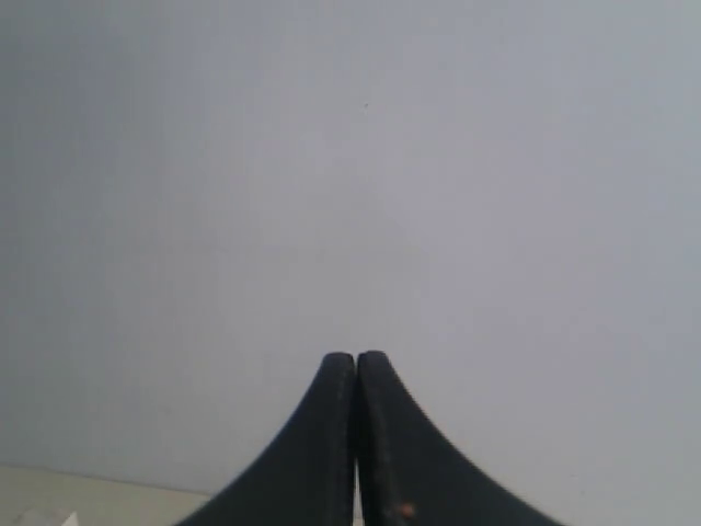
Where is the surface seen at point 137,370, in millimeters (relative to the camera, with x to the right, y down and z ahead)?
(-293, 180, 754)

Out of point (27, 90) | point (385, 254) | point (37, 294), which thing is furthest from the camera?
point (37, 294)

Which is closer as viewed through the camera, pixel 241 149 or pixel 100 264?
pixel 241 149

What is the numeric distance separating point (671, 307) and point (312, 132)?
426 mm

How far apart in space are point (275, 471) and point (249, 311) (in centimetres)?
63.0

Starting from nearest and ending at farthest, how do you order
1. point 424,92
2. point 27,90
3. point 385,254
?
point 424,92 → point 385,254 → point 27,90

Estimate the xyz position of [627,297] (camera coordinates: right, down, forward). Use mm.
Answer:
(294, 59, 575)

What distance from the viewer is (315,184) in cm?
62.7

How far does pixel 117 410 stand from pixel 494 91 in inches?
26.02

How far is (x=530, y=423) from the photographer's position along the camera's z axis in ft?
2.067

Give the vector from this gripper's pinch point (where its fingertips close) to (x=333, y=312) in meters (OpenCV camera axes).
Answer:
(-0.020, 0.054, 0.539)

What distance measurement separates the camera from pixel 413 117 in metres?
0.584

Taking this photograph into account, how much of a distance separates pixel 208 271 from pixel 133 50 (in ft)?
0.908

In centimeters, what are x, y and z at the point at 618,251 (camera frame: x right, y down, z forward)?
(28.1, 1.1, 56.7)

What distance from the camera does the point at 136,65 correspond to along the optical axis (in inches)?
25.35

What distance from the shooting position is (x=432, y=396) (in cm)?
65.3

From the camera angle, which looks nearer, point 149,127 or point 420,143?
point 420,143

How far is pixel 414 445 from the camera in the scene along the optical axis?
8.0 cm

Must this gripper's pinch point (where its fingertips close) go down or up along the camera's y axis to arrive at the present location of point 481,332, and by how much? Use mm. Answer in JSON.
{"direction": "down", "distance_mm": 71}

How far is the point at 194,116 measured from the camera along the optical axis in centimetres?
64.2

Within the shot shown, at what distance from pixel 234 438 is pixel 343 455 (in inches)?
28.40

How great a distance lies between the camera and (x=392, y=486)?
69 millimetres

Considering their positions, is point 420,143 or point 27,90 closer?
point 420,143

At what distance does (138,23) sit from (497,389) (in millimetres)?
595

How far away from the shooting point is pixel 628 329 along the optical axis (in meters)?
0.582

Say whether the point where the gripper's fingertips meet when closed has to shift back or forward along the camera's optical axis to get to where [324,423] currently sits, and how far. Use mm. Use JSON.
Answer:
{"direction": "back", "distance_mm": 35}

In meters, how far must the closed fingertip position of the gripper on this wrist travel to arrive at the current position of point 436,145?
0.494
